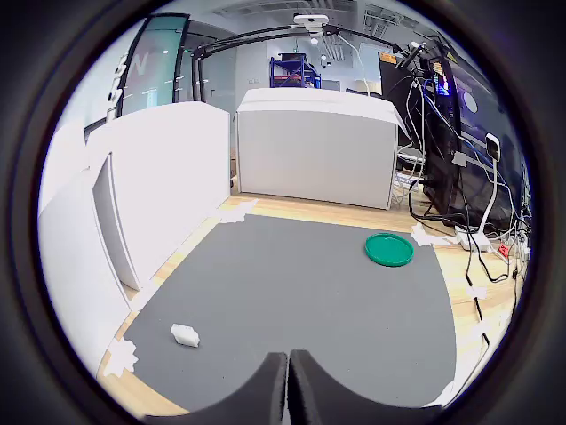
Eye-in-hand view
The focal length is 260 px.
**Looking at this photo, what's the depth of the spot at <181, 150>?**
36 centimeters

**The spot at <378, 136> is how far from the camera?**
44 centimeters

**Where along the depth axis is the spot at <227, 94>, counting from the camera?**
433 centimeters

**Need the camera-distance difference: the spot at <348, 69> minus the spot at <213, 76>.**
65 centimeters

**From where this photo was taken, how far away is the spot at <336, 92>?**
47 centimeters

